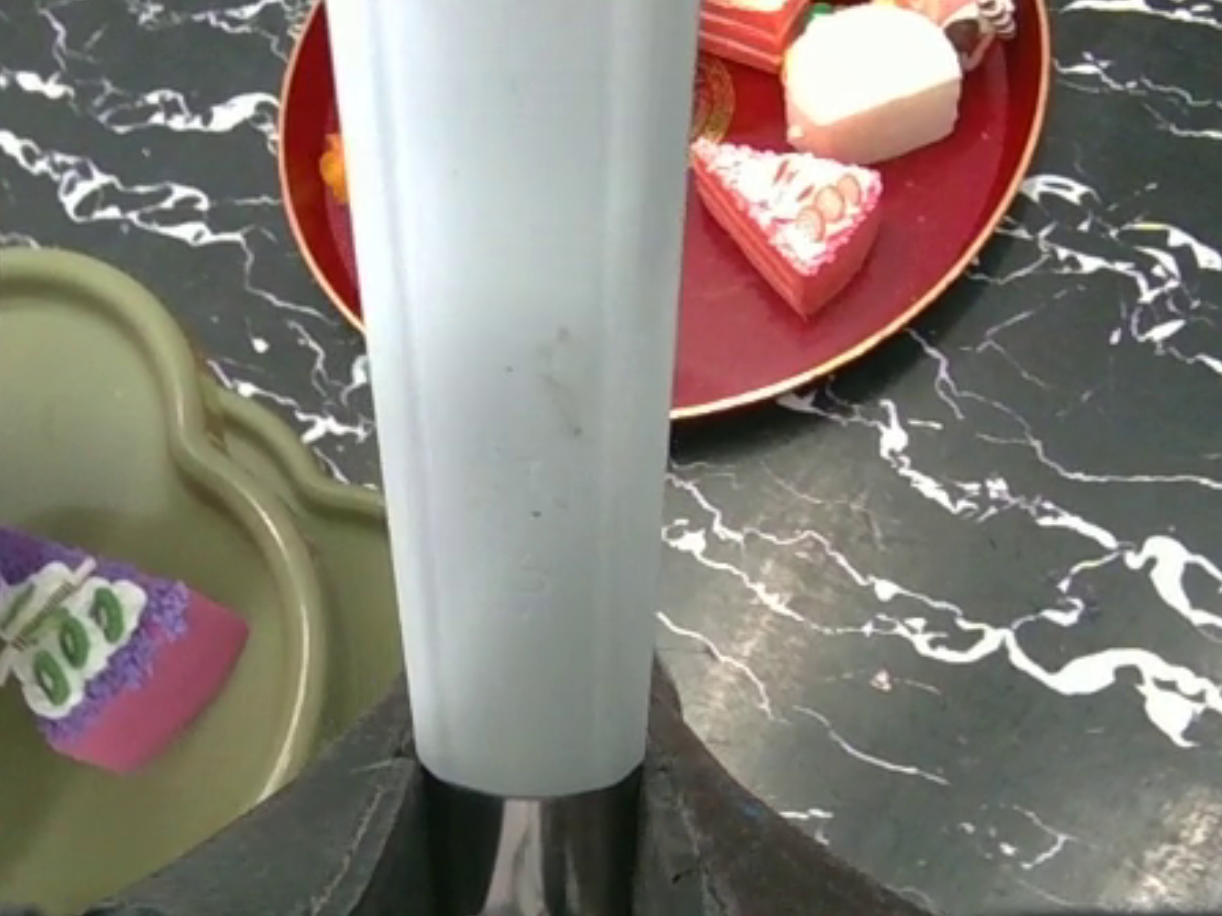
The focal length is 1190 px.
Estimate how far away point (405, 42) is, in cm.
6.6
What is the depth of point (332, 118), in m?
0.509
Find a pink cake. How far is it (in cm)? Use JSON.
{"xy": [118, 646], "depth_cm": 27.4}
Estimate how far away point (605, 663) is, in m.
0.098
